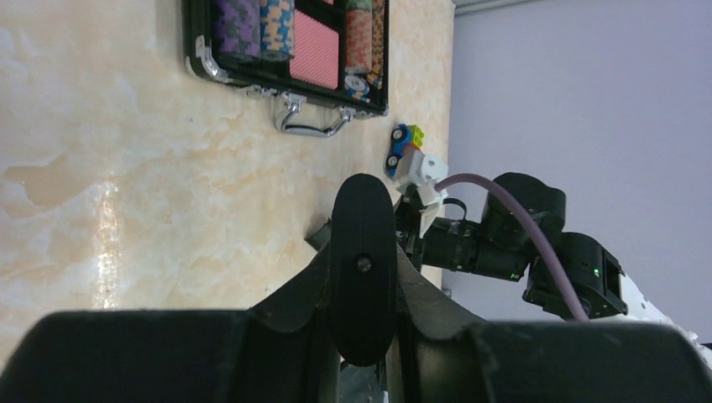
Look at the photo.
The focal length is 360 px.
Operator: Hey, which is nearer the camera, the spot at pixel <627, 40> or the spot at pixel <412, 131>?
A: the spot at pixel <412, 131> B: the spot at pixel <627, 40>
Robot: A
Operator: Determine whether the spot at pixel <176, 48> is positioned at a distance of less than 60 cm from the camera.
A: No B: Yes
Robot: B
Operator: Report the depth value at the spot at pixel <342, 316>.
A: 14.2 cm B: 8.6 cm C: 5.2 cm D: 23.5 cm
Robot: B
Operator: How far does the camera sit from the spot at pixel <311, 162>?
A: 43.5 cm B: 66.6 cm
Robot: A
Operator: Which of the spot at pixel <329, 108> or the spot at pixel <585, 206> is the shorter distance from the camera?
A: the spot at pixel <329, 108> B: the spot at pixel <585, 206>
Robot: A
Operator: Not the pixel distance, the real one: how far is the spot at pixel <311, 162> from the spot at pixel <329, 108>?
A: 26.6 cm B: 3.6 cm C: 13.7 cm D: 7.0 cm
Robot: D
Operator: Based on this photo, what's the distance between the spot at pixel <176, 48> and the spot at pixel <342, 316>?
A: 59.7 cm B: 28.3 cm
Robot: B
